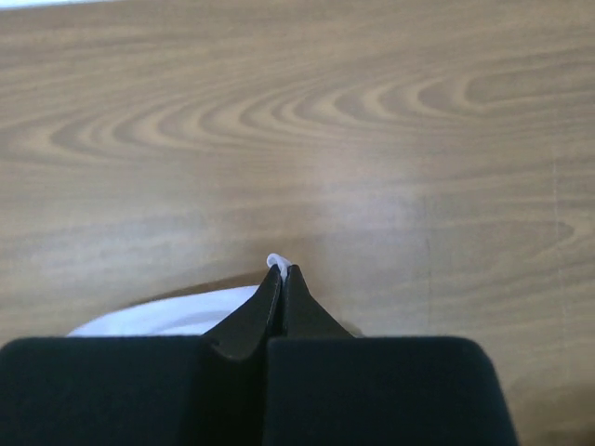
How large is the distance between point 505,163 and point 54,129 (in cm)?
22.2

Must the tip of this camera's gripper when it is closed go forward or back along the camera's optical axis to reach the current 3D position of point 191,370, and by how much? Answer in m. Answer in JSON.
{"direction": "back", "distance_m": 0.114}

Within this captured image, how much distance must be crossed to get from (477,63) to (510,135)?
4.0cm

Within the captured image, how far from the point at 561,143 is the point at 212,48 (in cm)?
18.1

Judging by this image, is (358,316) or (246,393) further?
(358,316)

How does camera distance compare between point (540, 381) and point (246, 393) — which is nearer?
point (246, 393)

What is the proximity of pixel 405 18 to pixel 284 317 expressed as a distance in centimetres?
16.2

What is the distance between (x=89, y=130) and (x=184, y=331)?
0.11m

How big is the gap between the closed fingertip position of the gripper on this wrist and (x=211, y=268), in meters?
0.05

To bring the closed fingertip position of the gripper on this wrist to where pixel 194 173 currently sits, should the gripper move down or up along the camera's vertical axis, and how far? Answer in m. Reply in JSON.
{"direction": "up", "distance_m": 0.045}

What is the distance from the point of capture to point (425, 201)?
18.2cm

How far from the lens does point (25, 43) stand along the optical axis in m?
0.17

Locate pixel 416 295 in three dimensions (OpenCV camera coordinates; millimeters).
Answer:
(59, 35, 184)

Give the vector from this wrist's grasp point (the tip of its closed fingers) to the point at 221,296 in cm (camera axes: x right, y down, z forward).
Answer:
(-3.2, 1.5, 2.7)

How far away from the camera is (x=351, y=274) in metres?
0.18

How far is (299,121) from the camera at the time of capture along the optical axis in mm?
177

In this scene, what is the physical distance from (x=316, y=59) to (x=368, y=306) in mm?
124

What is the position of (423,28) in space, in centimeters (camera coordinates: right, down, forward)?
(6.1, -9.7, 17.8)

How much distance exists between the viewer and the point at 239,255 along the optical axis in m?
0.18

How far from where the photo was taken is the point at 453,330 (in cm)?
18.6

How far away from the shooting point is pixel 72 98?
6.75 inches

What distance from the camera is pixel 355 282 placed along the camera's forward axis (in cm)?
18.2

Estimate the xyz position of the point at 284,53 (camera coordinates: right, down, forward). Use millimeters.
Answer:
(-7, -83, 176)

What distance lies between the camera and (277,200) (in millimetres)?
179
